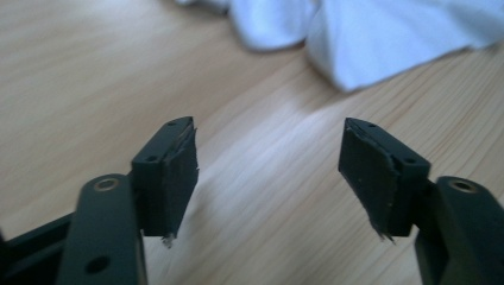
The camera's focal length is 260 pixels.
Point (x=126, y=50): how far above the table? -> 0.0 centimeters
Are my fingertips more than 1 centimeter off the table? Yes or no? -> Yes
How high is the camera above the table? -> 13.1 centimeters
